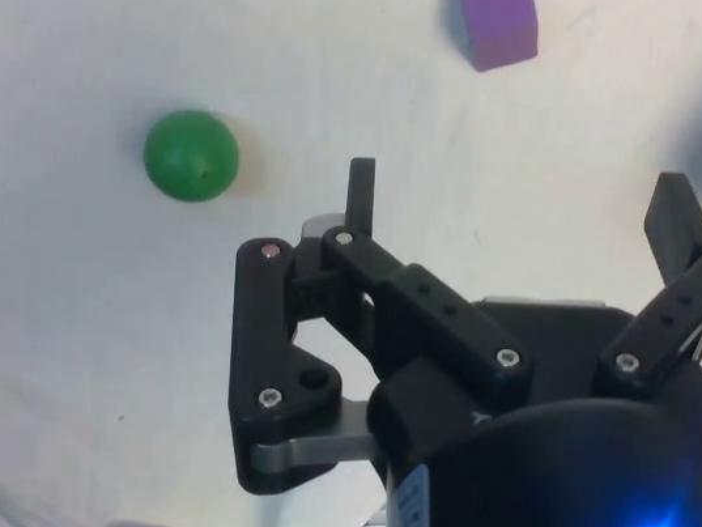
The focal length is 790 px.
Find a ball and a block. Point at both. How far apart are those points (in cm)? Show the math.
Ball: pixel (190, 154), depth ~ 36.7 cm
Block: pixel (497, 17), depth ~ 33.4 cm
Gap across the image ~ 14.6 cm
Depth gap = 36.7 - 33.4 = 3.3 cm
Total distance = sqrt(gap across the image**2 + depth gap**2) = sqrt(14.6**2 + 3.3**2) = 15.0 cm
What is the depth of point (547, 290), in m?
0.47
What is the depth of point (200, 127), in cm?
37.2
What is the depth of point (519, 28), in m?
0.33
